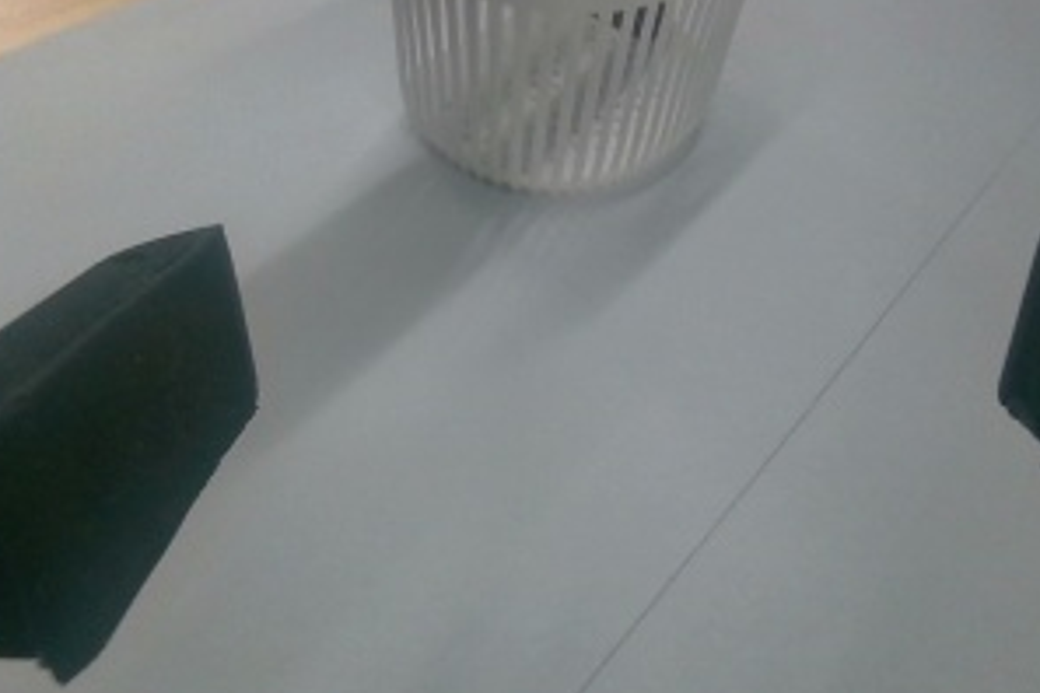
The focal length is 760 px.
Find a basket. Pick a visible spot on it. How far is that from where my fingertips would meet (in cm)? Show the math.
Where the fingertips would meet: pixel (611, 293), depth ≈ 10.8 cm
Basket: pixel (558, 57), depth ≈ 21.5 cm
Ahead = object depth − fingertip depth = 21.5 − 10.8 = 10.7 cm
Right of the fingertips ≈ -1.0 cm
Down from the fingertips ≈ -7.1 cm
Distance = √(ahead² + right² + down²) = √(10.7² + (-1.0)² + (-7.1)²) = 12.9 cm
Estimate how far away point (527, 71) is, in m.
0.219
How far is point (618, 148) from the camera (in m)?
0.255
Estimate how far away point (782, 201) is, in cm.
28.7
